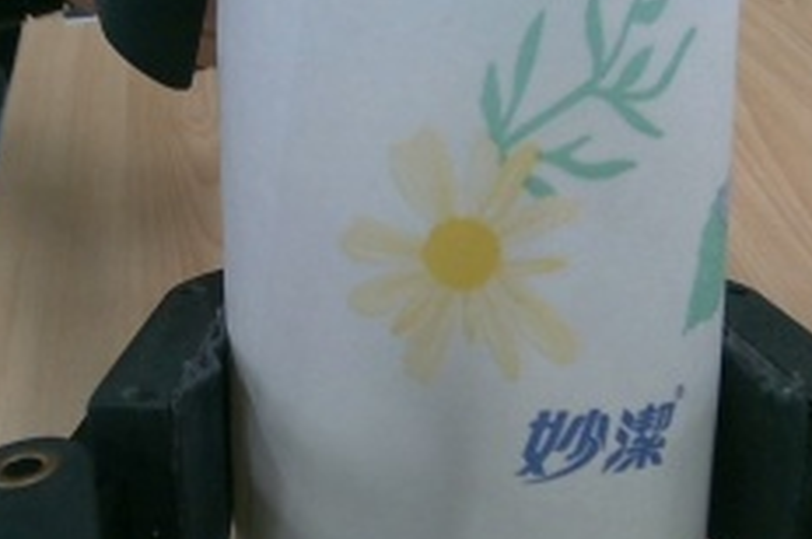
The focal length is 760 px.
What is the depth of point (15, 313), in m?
0.283
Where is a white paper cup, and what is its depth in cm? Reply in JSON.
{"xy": [477, 8], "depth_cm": 6.2}
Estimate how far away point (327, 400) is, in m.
0.072
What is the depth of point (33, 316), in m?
0.281
